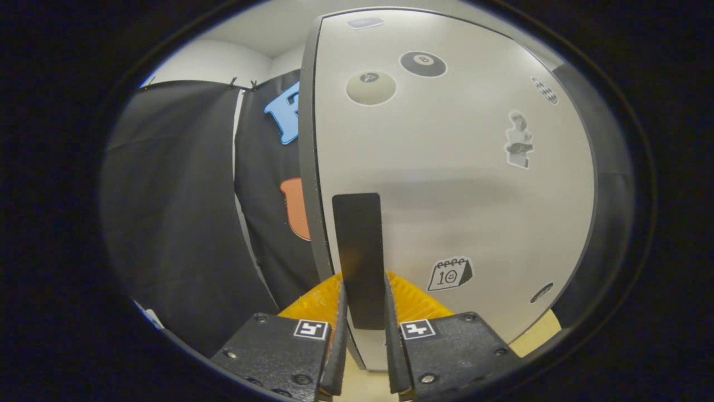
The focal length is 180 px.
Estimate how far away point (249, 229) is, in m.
0.797
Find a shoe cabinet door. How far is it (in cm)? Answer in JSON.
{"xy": [446, 167], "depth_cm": 13.1}
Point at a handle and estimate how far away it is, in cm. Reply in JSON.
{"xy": [360, 256], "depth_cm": 12.0}
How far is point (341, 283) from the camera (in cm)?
12.5
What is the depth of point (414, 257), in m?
0.149
